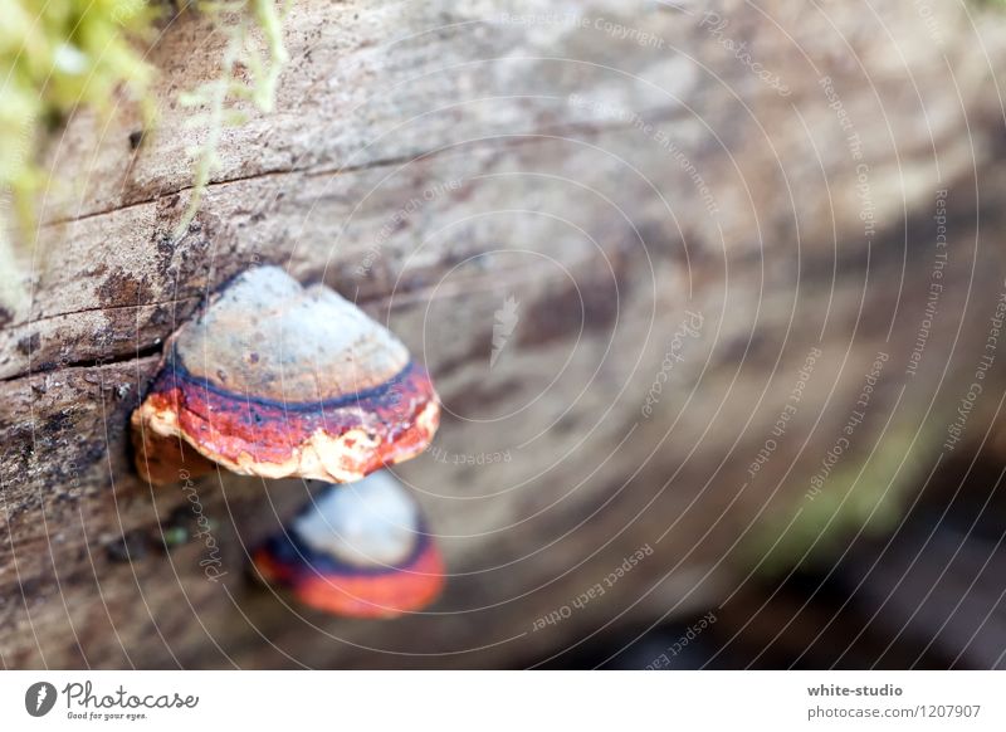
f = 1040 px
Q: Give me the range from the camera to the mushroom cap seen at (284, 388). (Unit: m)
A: 0.258
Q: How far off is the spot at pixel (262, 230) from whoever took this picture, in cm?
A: 27.3
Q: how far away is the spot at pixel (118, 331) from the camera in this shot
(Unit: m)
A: 0.269
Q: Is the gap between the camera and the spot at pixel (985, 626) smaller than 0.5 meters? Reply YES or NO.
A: YES
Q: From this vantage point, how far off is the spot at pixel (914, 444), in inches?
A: 12.9
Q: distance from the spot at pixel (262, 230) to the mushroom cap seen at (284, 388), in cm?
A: 4.4
